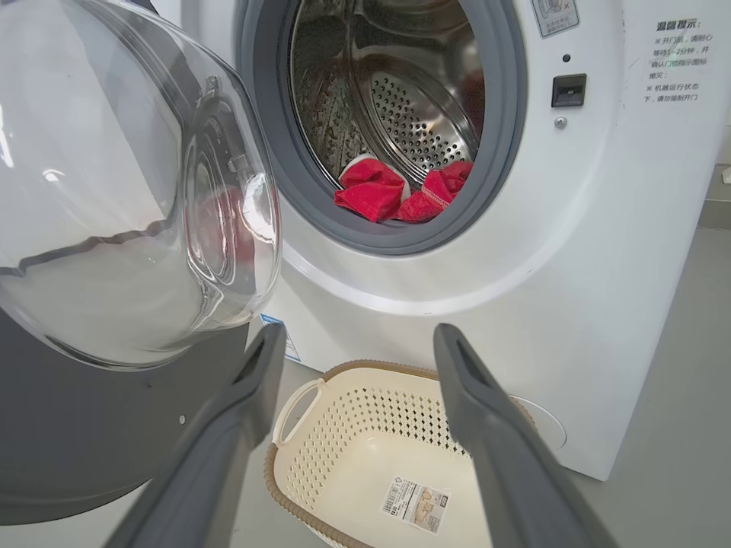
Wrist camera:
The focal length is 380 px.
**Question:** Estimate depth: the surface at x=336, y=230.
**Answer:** Approximately 20.3 inches

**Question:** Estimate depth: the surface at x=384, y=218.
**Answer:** Approximately 20.9 inches

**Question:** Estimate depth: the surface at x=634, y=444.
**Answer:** Approximately 20.4 inches

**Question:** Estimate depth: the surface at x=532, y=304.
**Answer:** Approximately 15.1 inches

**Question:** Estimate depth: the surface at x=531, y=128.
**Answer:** Approximately 12.6 inches

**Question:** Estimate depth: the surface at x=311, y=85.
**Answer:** Approximately 26.9 inches

